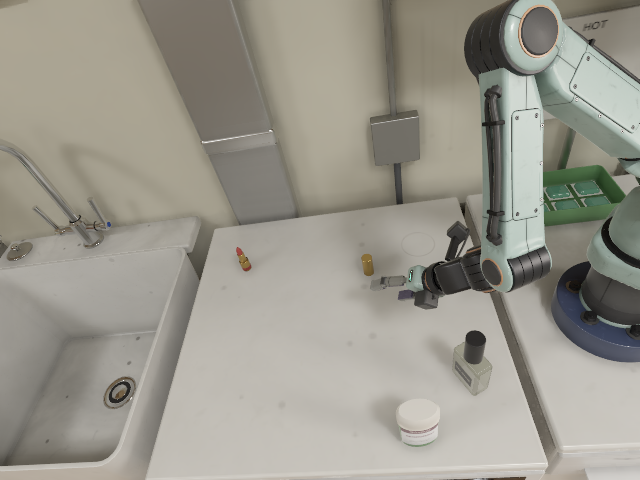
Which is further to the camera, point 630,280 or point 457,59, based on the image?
point 457,59

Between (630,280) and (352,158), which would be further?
(352,158)

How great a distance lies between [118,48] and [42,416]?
0.969 metres

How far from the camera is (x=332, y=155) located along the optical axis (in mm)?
934

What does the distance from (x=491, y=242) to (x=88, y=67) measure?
31.90 inches

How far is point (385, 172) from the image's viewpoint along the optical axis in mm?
967

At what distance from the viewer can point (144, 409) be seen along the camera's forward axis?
748 mm

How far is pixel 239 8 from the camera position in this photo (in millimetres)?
703

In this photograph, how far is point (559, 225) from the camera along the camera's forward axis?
32.80 inches

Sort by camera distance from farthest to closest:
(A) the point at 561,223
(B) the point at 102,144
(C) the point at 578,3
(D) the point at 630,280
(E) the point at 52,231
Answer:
(E) the point at 52,231, (B) the point at 102,144, (A) the point at 561,223, (C) the point at 578,3, (D) the point at 630,280

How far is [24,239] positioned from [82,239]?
0.807 feet

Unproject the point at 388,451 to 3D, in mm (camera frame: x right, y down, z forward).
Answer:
(101, 312, 601)

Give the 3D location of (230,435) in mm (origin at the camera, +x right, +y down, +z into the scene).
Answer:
(-145, 318, 661)

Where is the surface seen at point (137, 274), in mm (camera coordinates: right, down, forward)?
(-475, 90, 1060)

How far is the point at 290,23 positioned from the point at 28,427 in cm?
119.4

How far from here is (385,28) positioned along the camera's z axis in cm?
72.6

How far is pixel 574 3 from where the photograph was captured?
2.314 ft

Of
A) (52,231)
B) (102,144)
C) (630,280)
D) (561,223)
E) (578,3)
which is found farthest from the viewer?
(52,231)

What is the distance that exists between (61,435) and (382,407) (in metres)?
0.893

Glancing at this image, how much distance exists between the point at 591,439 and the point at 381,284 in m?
0.355

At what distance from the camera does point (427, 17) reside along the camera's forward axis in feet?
2.376

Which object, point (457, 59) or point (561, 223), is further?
point (561, 223)

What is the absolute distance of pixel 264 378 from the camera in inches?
28.35
